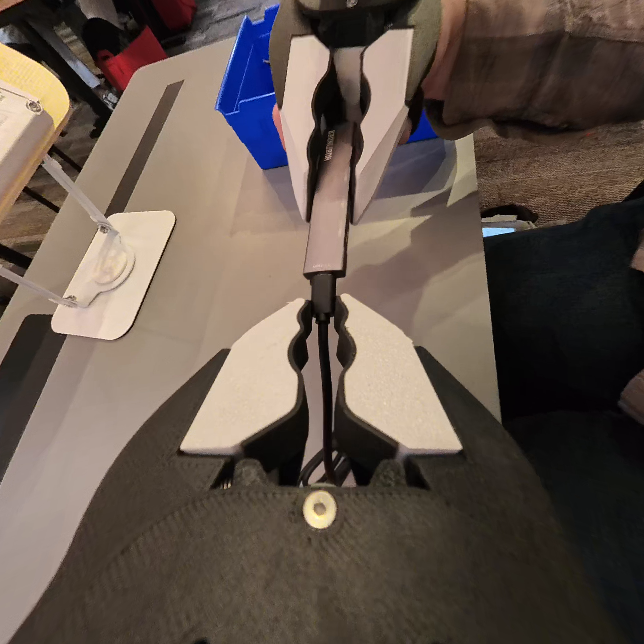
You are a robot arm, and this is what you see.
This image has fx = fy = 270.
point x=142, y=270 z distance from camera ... 16 inches.
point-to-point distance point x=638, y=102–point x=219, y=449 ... 17 inches.
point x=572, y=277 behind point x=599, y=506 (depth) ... 3 inches.
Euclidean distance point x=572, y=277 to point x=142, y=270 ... 22 inches.
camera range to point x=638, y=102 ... 10 inches.
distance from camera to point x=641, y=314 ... 10 inches.
